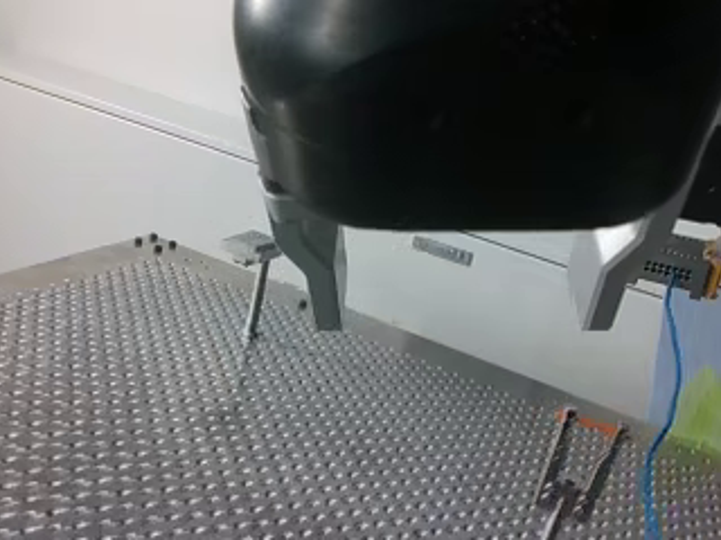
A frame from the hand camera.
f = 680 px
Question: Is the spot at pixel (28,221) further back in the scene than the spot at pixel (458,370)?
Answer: yep

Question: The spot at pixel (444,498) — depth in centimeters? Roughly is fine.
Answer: about 54 centimetres

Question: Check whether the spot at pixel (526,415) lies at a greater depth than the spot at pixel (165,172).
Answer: nope

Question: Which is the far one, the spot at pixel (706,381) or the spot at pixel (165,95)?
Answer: the spot at pixel (165,95)

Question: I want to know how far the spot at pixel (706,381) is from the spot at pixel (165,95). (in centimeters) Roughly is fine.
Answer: about 144 centimetres

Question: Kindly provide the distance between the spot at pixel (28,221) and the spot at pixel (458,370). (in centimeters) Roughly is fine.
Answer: about 131 centimetres

